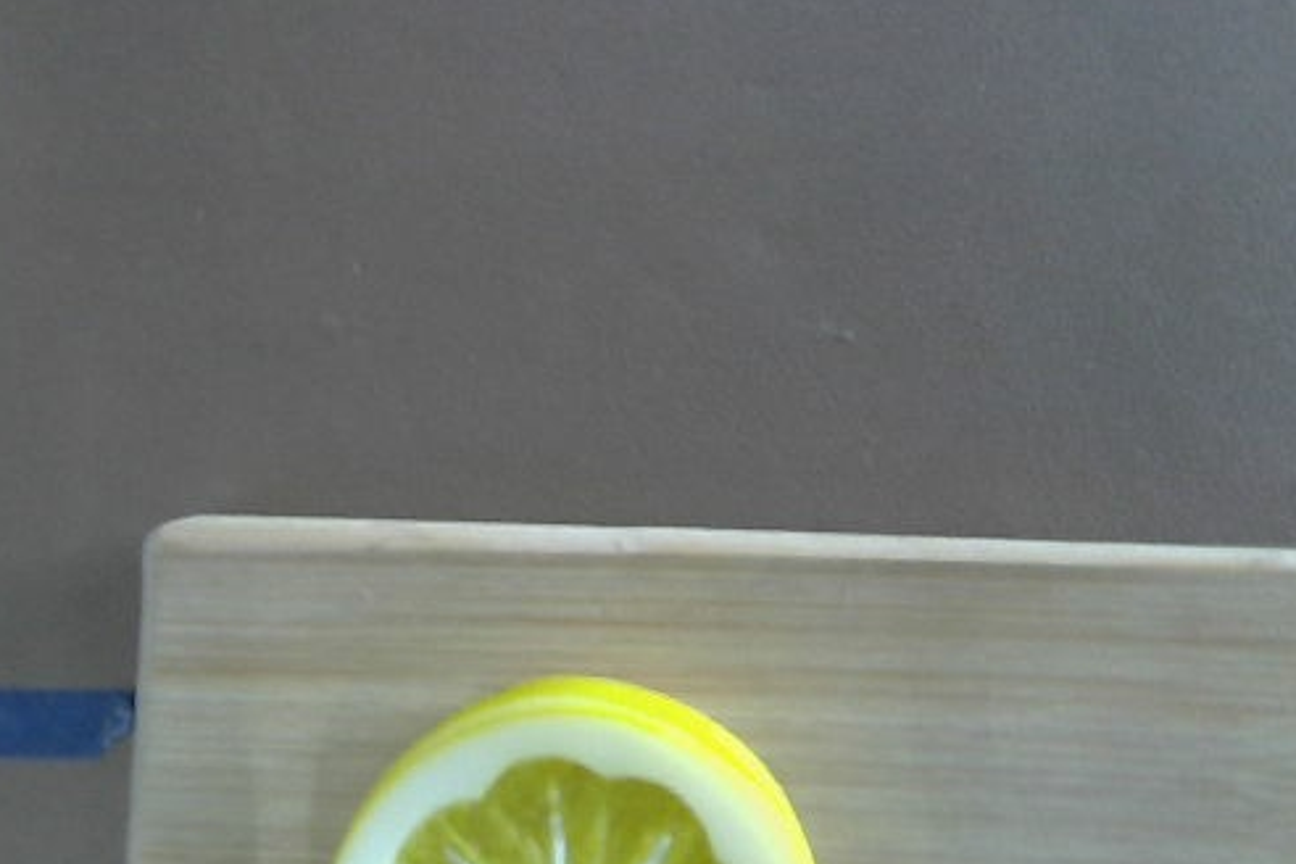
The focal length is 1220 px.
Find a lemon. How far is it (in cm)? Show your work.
Location: (570, 820)
Edges: (356, 817), (794, 817)
Size in pixels = 794 − 356 = 438 px
Real size ≈ 5.2 cm
Distance = focal length × real size / size in pixels = 1220 × 5.2 / 438 = 14.5 cm
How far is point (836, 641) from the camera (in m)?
0.16
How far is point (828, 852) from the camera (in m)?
0.16
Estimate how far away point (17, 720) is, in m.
0.18
